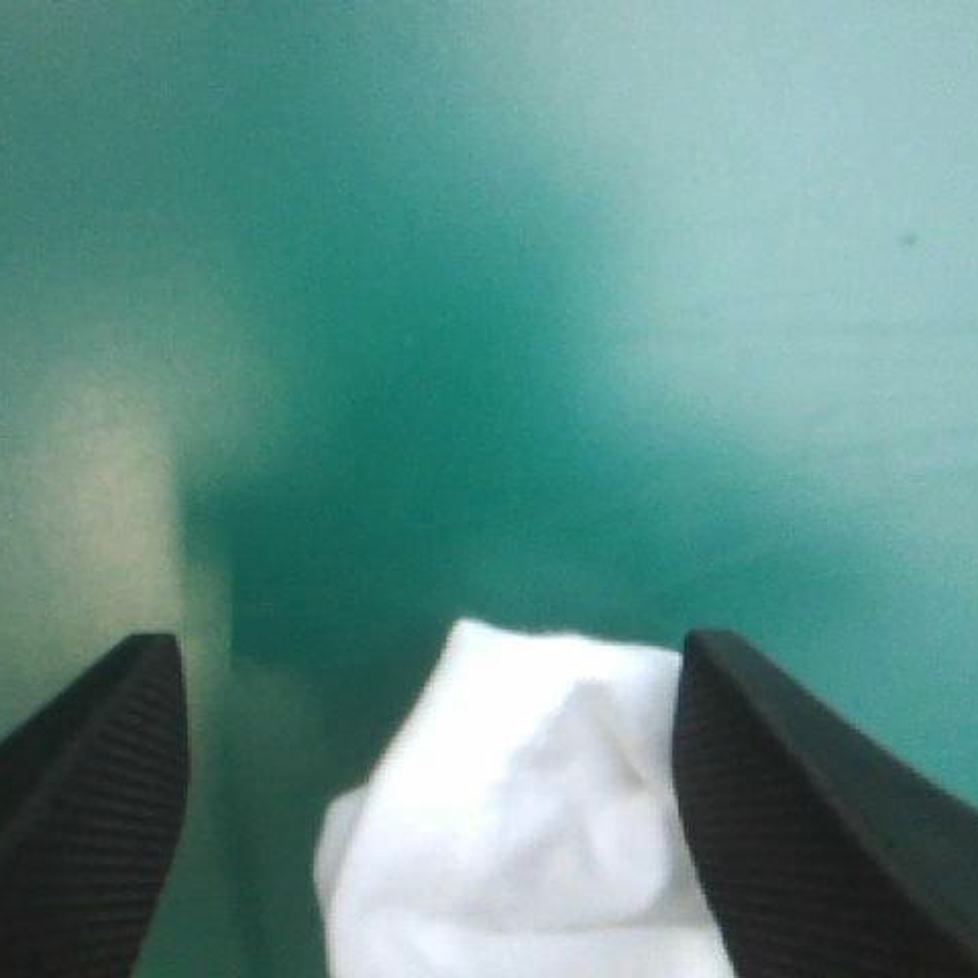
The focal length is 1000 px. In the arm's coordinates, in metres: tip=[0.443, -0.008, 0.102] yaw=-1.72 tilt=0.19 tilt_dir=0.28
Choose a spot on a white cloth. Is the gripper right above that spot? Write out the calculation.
White cloth: pixel (510, 844)
Going straight down, the gripper lands at: (443, 695)
Gap right in the picture ~ 0.008 m
Gap up in the picture ~ -0.016 m
Picture right, in the arm's axes = (cos(yaw), sin(yaw)) = (cos(-1.72), sin(-1.72)) = (-0.149, -0.989)
Picture up, in the arm's axes = (-sin(yaw), cos(yaw)) = (0.989, -0.149)
Move = gap right * picture right + gap up * picture up = 0.008 * (-0.149, -0.989) + (-0.016) * (0.989, -0.149) = (-0.017, -0.006) m
Goal = tip + move = (0.443, -0.008) + (-0.017, -0.006) = (0.426, -0.014) m
Length of the move = sqrt((-0.017)**2 + (-0.006)**2) = 0.018 m
Lined up (within 0.02 m)? 0.018 < 0.02, so yes
